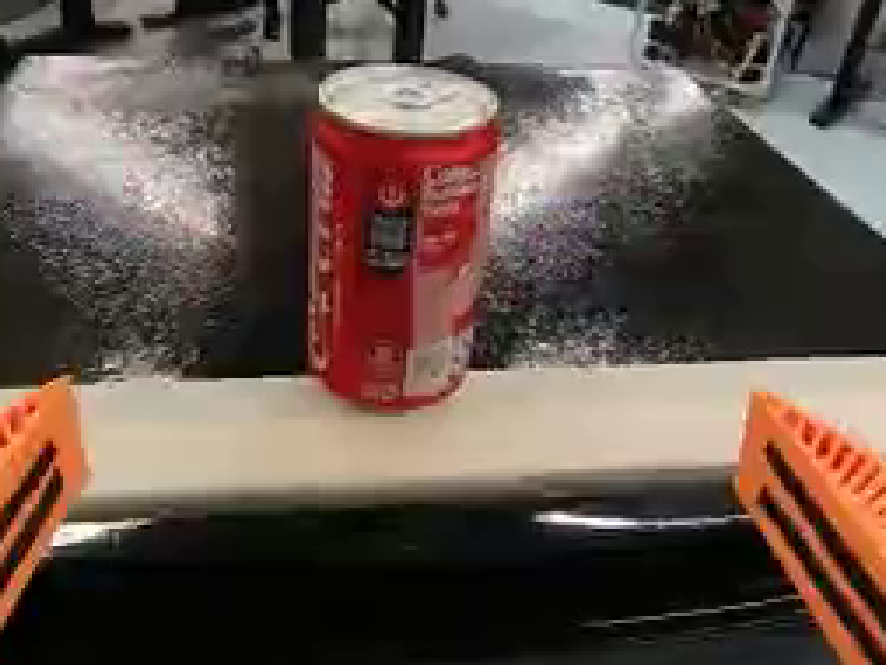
the red can estimated length (centimeters): 11.3
distance from the pale strip to the red can (centimeters): 11.6
the red can vs the pale strip closest: red can
width of the red can (centimeters): 5.6
